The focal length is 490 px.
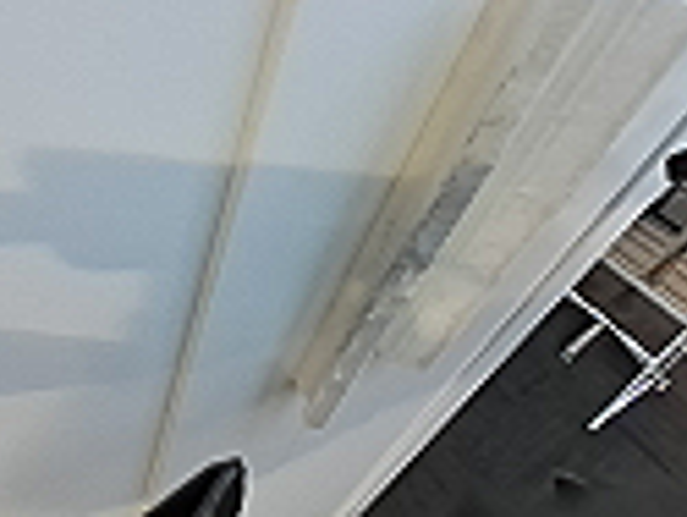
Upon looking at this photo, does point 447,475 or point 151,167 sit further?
point 447,475

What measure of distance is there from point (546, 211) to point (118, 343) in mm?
188

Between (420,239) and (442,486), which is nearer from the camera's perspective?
(420,239)

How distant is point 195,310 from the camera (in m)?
0.17

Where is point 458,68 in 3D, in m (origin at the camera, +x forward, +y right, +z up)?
(0.164, 0.037, 0.061)

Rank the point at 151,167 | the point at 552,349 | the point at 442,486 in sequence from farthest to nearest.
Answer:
the point at 552,349, the point at 442,486, the point at 151,167

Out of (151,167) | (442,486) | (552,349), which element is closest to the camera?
(151,167)

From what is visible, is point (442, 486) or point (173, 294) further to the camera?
point (442, 486)

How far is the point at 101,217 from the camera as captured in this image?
121 millimetres

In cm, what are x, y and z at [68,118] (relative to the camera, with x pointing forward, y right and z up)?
(9.9, -5.8, 2.9)

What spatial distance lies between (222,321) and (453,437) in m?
1.34

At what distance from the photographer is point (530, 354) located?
1810mm

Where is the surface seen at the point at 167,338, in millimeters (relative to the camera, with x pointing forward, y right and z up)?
(175, -65, -29)

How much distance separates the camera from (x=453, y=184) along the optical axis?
161 millimetres

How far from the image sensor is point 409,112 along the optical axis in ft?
0.56

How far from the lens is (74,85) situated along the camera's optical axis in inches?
3.79

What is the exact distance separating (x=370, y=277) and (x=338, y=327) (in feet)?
0.10

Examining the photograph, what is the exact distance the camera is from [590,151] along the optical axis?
211 millimetres

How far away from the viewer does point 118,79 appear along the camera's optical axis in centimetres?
10.1

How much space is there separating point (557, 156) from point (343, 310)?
0.11 m

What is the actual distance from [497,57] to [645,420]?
6.484 ft

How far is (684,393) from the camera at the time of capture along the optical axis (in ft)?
6.47

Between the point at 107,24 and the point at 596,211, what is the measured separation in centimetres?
43.7
